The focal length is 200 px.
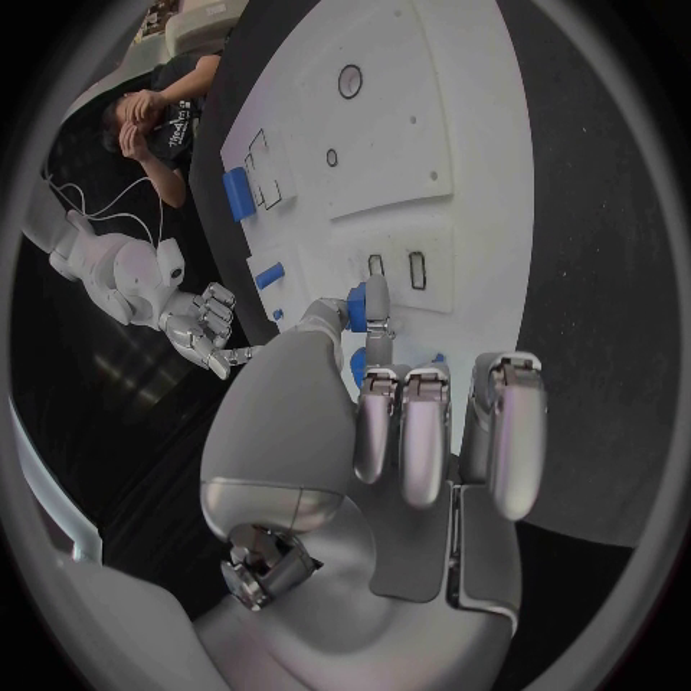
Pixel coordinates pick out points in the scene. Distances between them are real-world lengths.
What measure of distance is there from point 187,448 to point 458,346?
1272 millimetres

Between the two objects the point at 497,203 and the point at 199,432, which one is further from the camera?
the point at 199,432

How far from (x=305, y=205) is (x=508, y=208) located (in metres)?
0.18

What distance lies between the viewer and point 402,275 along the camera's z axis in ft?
0.49

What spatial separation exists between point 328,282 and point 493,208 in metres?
0.17

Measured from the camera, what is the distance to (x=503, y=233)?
0.09m

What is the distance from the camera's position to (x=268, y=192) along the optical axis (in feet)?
0.59

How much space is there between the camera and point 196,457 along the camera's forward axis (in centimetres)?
75.6

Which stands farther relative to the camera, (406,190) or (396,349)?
(396,349)

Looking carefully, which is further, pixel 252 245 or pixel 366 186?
pixel 252 245

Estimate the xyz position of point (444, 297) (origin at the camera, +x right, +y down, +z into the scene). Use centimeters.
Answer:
(7.1, -2.8, 13.4)

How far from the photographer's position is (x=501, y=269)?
102 mm

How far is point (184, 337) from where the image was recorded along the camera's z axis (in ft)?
0.72

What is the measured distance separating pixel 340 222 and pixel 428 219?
8.3 centimetres

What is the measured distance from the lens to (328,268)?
0.21 metres

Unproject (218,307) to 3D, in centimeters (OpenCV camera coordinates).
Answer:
(-21.5, -4.9, 27.5)

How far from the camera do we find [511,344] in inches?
4.60

